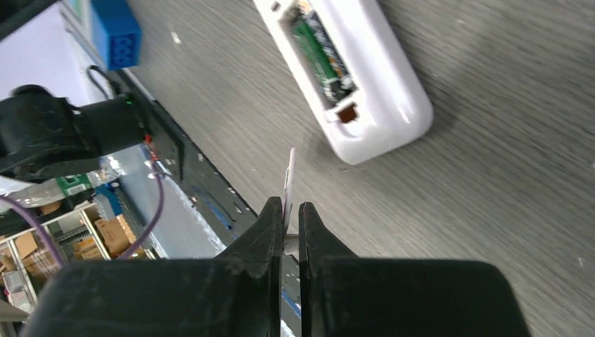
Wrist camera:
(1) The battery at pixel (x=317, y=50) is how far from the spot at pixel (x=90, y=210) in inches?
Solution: 171.6 inches.
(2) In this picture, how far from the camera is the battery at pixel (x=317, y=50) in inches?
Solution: 4.9 inches.
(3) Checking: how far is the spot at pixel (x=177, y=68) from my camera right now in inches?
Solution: 10.8 inches.
